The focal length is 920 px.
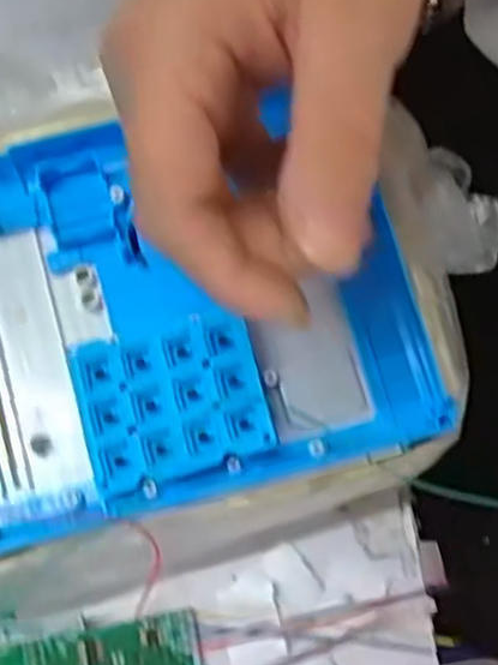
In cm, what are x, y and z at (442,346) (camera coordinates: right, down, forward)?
(6.5, 0.5, 30.9)

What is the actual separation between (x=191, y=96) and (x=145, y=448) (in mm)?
125

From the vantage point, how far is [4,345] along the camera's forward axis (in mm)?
316

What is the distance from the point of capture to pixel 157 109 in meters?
0.208

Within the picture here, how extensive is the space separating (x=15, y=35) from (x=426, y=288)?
0.194m

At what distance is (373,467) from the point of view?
0.297 meters

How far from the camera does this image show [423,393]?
30.4 cm

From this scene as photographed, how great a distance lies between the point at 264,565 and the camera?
1.069 feet

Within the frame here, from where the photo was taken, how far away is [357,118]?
20.9cm

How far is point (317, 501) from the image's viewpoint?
30.1 centimetres

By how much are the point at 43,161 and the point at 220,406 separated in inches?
4.17

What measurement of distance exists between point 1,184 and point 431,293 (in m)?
0.152

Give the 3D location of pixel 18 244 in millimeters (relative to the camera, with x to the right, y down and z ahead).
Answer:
(-81, -31, 321)

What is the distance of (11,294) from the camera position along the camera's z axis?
31.9 cm

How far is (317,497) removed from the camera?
0.300 meters

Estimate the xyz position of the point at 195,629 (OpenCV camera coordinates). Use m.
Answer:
(-0.019, 0.105, 0.319)

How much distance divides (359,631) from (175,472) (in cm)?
9.0

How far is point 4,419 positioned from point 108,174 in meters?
0.093
